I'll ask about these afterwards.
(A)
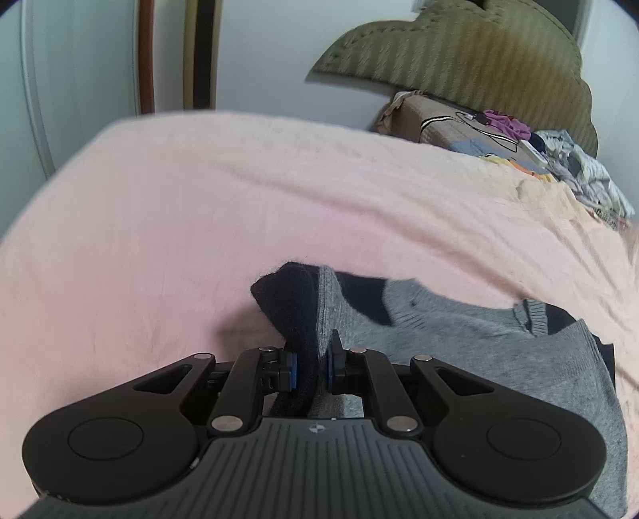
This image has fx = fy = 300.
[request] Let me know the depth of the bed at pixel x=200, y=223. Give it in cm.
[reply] 28.2 centimeters.
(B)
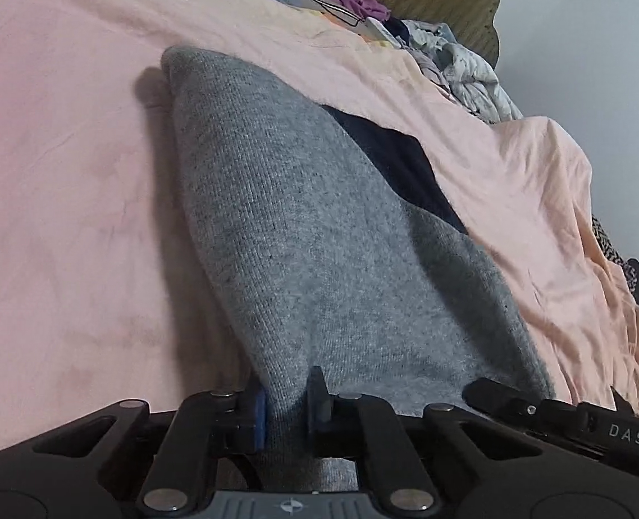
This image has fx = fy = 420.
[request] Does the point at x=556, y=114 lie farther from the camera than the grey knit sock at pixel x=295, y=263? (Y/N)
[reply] Y.
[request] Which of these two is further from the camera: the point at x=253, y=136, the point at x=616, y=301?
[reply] The point at x=616, y=301.
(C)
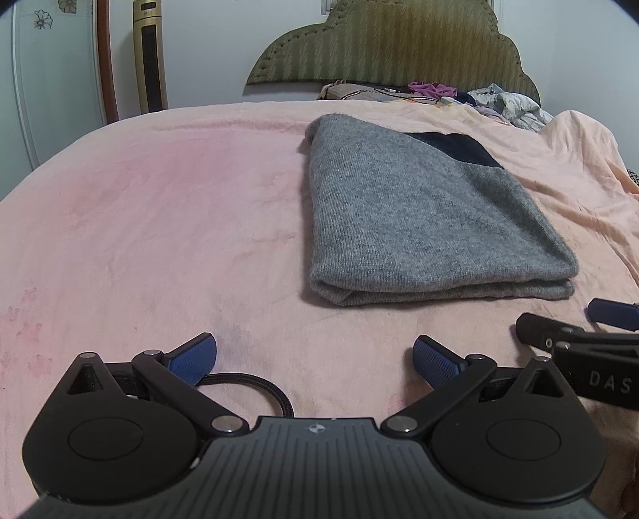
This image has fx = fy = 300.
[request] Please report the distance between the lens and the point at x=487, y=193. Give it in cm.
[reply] 24.0 centimeters.
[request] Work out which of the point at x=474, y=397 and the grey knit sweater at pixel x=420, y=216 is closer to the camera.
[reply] The point at x=474, y=397.
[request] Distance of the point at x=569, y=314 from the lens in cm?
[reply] 16.2 centimeters.
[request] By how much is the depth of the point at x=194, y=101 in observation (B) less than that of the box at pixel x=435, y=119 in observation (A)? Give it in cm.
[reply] 68.2 centimeters.
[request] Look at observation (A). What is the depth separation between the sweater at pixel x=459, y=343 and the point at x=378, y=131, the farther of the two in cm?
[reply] 94.5 centimeters.
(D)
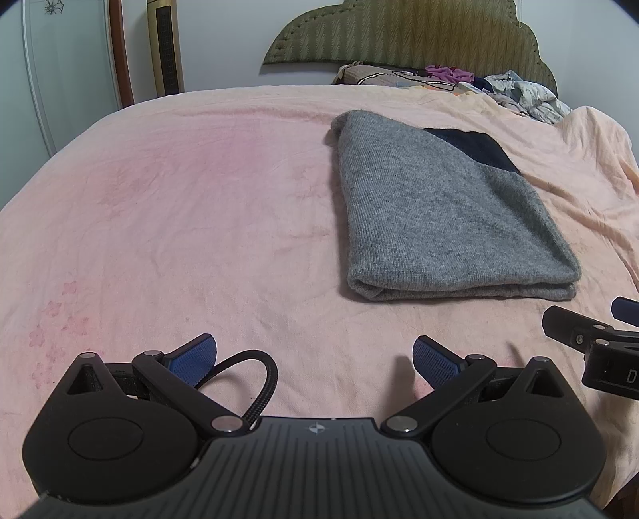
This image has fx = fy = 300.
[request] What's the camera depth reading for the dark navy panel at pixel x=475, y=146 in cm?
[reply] 30.6 centimeters.
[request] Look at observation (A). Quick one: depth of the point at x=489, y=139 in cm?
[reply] 87.0 centimeters.
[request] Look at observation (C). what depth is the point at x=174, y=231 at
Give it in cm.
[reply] 22.5 centimeters.
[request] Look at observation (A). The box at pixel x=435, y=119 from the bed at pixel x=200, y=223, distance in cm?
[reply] 94.2 centimeters.
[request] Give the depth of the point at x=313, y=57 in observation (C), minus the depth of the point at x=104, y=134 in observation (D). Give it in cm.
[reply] 74.4 centimeters.
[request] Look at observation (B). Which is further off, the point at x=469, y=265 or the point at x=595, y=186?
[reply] The point at x=595, y=186.
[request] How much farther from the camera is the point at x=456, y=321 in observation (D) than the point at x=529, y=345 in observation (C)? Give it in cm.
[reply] 3.8 centimeters.
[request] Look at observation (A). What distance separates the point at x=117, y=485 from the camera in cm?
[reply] 3.6 centimeters.
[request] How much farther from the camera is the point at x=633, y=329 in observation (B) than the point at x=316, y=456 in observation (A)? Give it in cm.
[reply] 46.1 centimeters.
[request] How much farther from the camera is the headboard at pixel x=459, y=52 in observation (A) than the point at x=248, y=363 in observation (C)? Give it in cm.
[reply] 81.4 centimeters.
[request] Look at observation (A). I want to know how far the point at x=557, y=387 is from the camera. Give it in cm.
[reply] 19.5 centimeters.
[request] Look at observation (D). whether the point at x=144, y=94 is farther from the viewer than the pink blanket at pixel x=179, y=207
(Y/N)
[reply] Y.
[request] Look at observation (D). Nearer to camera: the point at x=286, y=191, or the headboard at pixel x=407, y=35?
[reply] The point at x=286, y=191.
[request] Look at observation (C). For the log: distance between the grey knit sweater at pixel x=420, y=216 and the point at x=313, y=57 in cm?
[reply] 141.4 centimeters.
